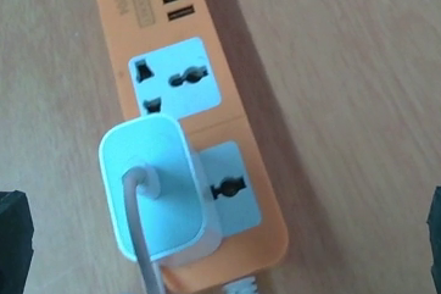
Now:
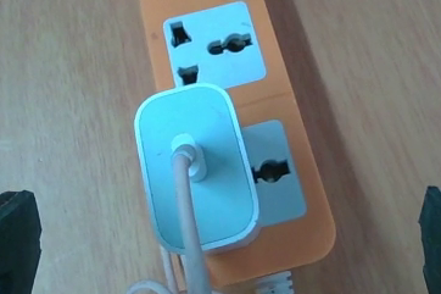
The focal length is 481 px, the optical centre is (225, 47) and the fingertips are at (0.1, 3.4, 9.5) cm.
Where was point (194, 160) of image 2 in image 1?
[144, 180]
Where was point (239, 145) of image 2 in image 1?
[189, 166]
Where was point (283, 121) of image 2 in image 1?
[238, 142]
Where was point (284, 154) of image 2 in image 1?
[240, 171]
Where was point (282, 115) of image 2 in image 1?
[236, 136]
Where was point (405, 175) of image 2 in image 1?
[355, 182]
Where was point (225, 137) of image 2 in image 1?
[177, 159]
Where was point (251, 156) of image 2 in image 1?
[207, 175]
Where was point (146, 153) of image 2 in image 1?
[110, 177]
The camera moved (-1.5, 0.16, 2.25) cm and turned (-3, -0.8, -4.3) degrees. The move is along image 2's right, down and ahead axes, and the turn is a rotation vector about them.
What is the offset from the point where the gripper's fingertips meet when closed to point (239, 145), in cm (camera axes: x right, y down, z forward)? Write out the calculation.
Same point in image 1: (189, 166)
Lens distortion: small
With the camera's turn undone = (189, 166) rotated by (3, 0.8, 4.3) degrees = (188, 137)
Disparity in x = 188 - 239 = -51 px
Pixels from centre = 188 - 225 = -37 px
Depth = (focal length × move right - pixels from centre × move ahead) / disparity = (481 × (-1.5) - (-37) × 2.25) / (-51) = (-721.5 - (-83.25)) / (-51) = -638.25 / (-51) = 12.5 cm
Right of the camera = (x - centre x) × depth / focal length = (239 - 225) × 12.5 / 481 = 0.4 cm
Down from the camera = (y - centre y) × depth / focal length = (145 - 47) × 12.5 / 481 = 2.5 cm
From the fingertips = (right, down, depth) - fingertips = (0.4, 2.5, 12.5) - (0.1, 3.4, 9.5) = (0.3, -0.9, 3.0) cm
Between the fingers? no
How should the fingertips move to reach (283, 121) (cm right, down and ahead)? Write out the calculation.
Same point in image 1: (238, 142)
Lens distortion: small
With the camera's turn undone = (238, 142) rotated by (3, 0.8, 4.3) degrees = (238, 117)
Disparity in x = 238 - 283 = -45 px
Pixels from centre = 238 - 225 = 13 px
Depth = (focal length × move right - pixels from centre × move ahead) / disparity = (481 × (-1.5) - 13 × 2.25) / (-45) = (-721.5 - 29.25) / (-45) = -750.75 / (-45) = 16.7 cm
Right of the camera = (x - centre x) × depth / focal length = (283 - 225) × 16.7 / 481 = 2.0 cm
Down from the camera = (y - centre y) × depth / focal length = (121 - 47) × 16.7 / 481 = 2.6 cm
From the fingertips = (right, down, depth) - fingertips = (2.0, 2.6, 16.7) - (0.1, 3.4, 9.5) = (1.9, -0.8, 7.2) cm
Between the fingers? no
